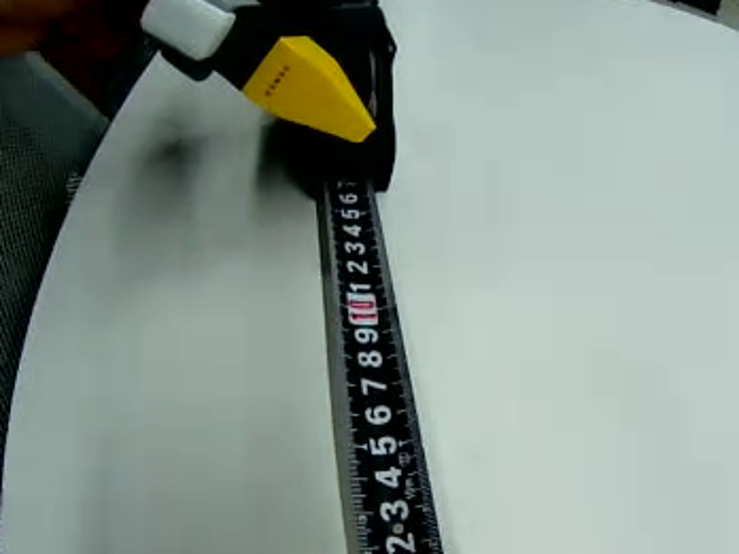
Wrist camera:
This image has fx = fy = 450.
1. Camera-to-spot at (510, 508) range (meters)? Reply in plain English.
Its depth is about 0.123 metres.
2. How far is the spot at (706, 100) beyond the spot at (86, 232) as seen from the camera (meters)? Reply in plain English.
Depth difference is 0.071 metres.
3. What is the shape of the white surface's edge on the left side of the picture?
The edge is curved, like part of a rounded outline.
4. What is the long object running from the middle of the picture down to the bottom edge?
It is the extended strip of a measuring tape.
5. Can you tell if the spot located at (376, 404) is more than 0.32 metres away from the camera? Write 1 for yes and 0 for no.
0
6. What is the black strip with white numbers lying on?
It is lying on a smooth white surface.
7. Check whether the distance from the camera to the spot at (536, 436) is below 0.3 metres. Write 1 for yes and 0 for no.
1
